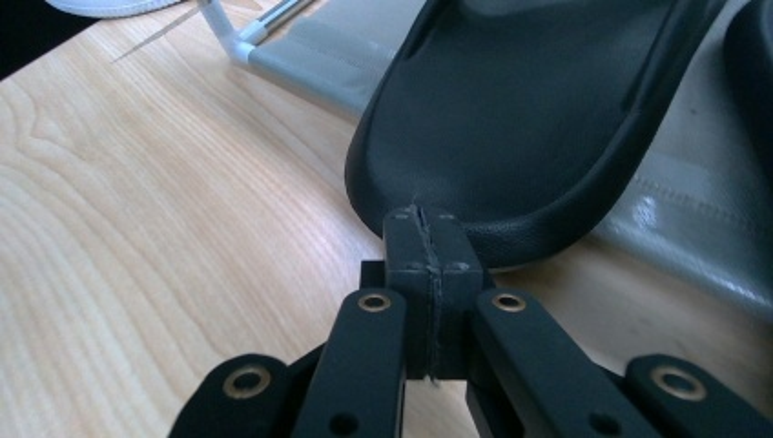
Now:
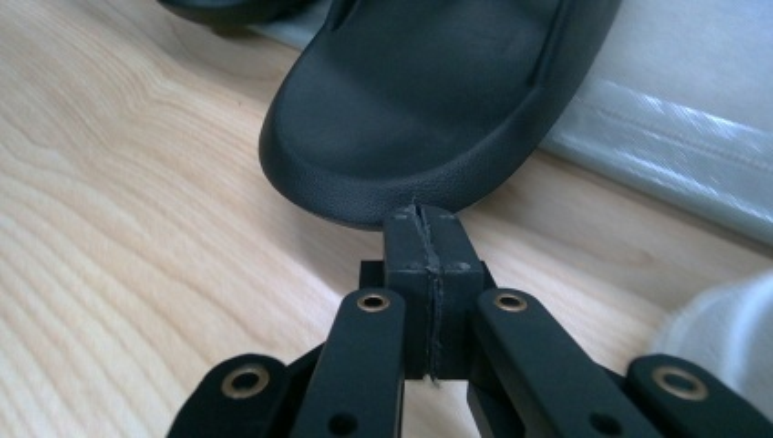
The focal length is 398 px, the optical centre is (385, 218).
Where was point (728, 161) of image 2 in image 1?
out of view
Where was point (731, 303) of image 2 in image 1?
out of view
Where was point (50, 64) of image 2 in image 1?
[222, 213]
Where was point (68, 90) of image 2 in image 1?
[249, 259]
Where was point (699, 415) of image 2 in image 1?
on the gripper
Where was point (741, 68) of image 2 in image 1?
out of view
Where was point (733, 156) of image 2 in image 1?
out of view
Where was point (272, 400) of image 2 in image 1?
on the gripper
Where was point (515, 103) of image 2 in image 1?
moved
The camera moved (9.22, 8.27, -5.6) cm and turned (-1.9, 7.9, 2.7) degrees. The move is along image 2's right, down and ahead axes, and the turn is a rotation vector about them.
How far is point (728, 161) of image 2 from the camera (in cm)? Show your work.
Same point in image 1: out of view, so can't triangulate
Depth by eye ≈ 14.1 cm
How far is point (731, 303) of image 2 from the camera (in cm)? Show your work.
Same point in image 1: out of view, so can't triangulate
Depth by eye ≈ 12.0 cm
